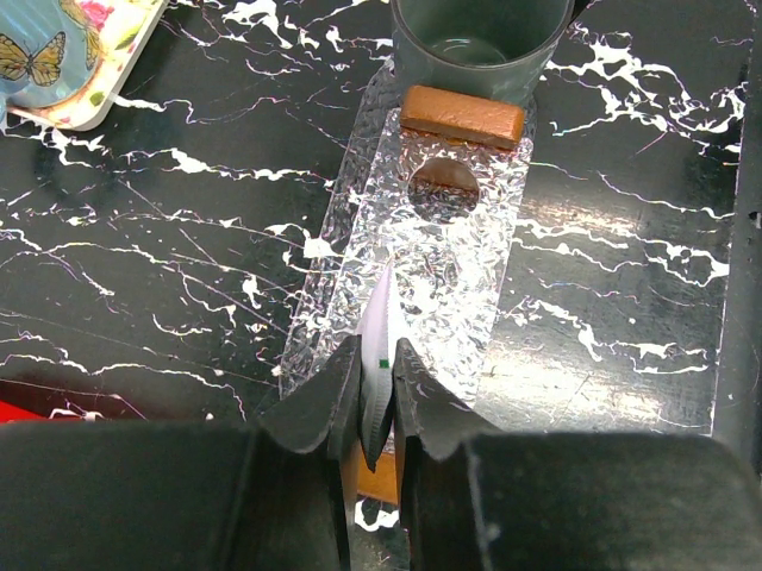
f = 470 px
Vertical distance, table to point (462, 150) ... 69 mm.
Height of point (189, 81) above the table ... 0 mm.
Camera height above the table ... 285 mm.
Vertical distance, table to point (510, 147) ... 75 mm.
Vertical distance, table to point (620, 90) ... 0 mm.
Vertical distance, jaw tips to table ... 136 mm.
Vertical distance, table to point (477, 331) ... 68 mm.
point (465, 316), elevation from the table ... 66 mm.
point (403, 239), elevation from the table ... 69 mm.
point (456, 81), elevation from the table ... 82 mm.
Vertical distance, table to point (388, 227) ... 69 mm.
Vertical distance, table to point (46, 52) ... 44 mm.
